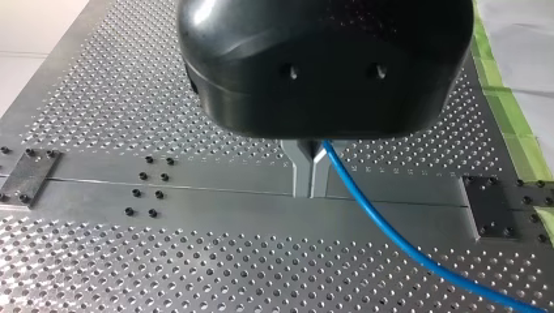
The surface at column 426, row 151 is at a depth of 59.8 centimetres.
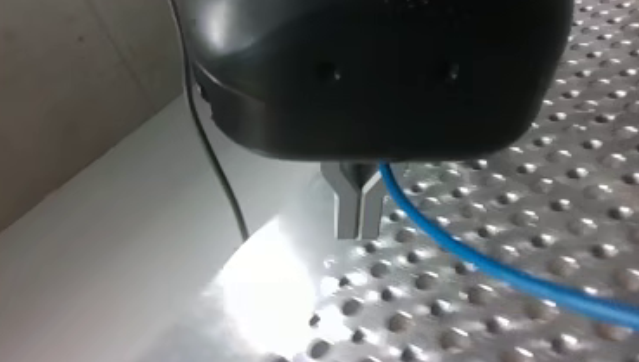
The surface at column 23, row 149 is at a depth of 210.8 centimetres.
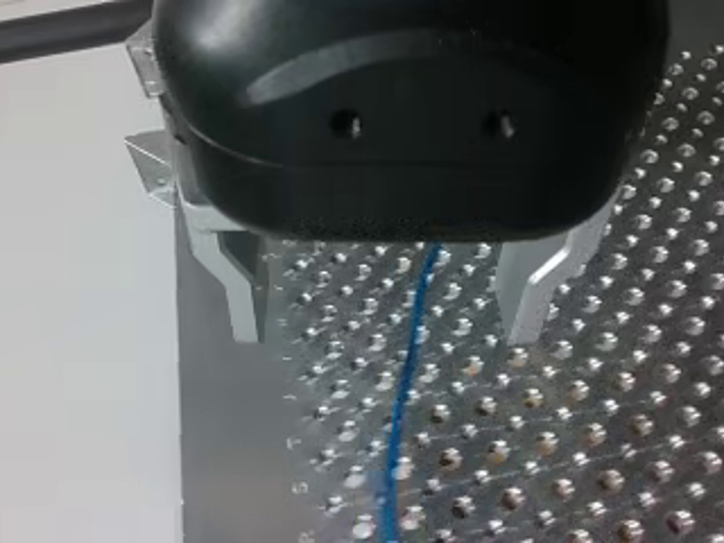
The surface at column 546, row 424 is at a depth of 29.1 centimetres.
